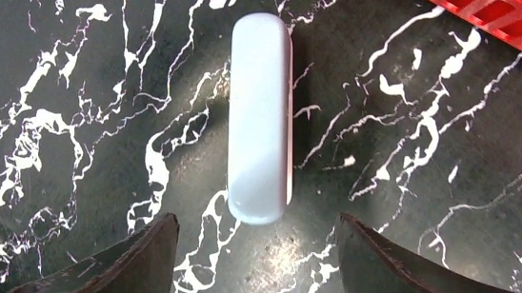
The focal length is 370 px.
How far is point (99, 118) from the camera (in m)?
0.243
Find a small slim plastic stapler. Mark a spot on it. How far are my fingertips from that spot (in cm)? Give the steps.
Where the fingertips would meet: pixel (257, 223), depth ≈ 14.9 cm
Small slim plastic stapler: pixel (260, 118), depth ≈ 17.9 cm
Forward = object depth - fingertip depth = 17.9 - 14.9 = 3.0 cm
Right of the fingertips ≈ 0.1 cm
Down from the fingertips ≈ -4.7 cm
Straight-line distance = √(forward² + right² + down²) = √(3.0² + 0.1² + (-4.7)²) = 5.6 cm
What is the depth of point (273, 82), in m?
0.179
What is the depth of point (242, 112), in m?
0.181
